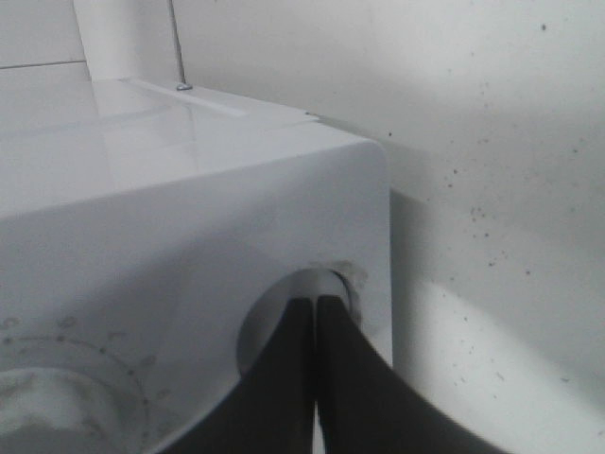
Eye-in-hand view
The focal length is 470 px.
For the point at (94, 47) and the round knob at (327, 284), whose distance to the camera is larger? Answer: The point at (94, 47), I'd say.
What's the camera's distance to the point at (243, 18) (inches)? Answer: The camera is 8.6 inches from the point at (243, 18).
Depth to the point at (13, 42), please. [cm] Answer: About 73.2 centimetres.
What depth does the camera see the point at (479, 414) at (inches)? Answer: Depth: 5.0 inches.
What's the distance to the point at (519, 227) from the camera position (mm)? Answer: Close to 106 millimetres.
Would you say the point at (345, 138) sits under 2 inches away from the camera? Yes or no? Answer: No.
